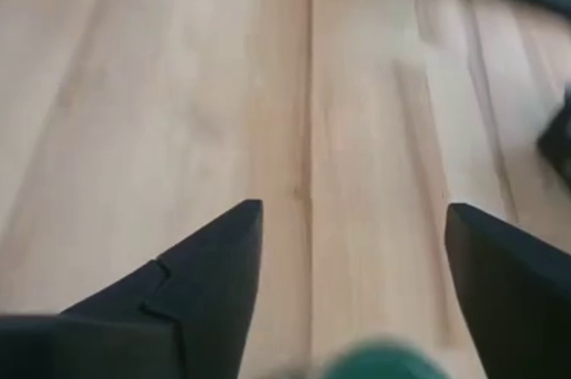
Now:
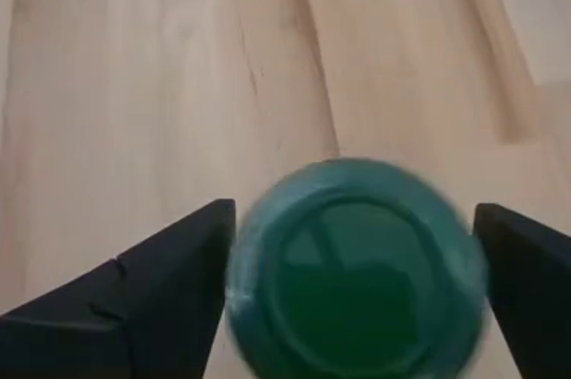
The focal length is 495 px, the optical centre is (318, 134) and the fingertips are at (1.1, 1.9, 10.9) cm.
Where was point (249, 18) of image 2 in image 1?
[260, 179]
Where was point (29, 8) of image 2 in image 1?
[71, 105]
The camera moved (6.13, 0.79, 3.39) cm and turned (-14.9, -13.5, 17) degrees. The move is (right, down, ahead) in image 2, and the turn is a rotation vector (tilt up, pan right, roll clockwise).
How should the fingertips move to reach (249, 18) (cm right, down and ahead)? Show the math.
Same point in image 1: (260, 179)
Lens distortion: small
Corrected for the turn = (260, 179) rotated by (14.9, 13.5, -17) degrees = (373, 48)
Disparity in x = 373 - 249 = 124 px
Pixels from centre = 373 - 318 = 55 px
Depth = (focal length * move right - pixels from centre * move ahead) / disparity = (495 * 6.13 - 55 * 3.39) / 124 = (3034.35 - 186.45) / 124 = 2847.9 / 124 = 23.0 cm
Right of the camera = (x - centre x) * depth / focal length = (249 - 318) * 23.0 / 495 = -3.2 cm
Down from the camera = (y - centre y) * depth / focal length = (18 - 134) * 23.0 / 495 = -5.4 cm
From the fingertips = (right, down, depth) - fingertips = (-3.2, -5.4, 23.0) - (1.1, 1.9, 10.9) = (-4.3, -7.3, 12.1) cm
Is that point where the fingertips would close? no
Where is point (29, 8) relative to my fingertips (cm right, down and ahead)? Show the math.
Same point in image 1: (71, 105)
Lens distortion: small
Corrected for the turn = (71, 105) rotated by (14.9, 13.5, -17) degrees = (181, 35)
Disparity in x = 181 - 29 = 152 px
Pixels from centre = 181 - 318 = -137 px
Depth = (focal length * move right - pixels from centre * move ahead) / disparity = (495 * 6.13 - (-137) * 3.39) / 152 = (3034.35 - (-464.43)) / 152 = 3498.78 / 152 = 23.0 cm
Right of the camera: about -13.6 cm
Down from the camera: about -5.9 cm
From the fingertips = (right, down, depth) - fingertips = (-13.6, -5.9, 23.0) - (1.1, 1.9, 10.9) = (-14.7, -7.8, 12.1) cm
Is that point where the fingertips would close? no
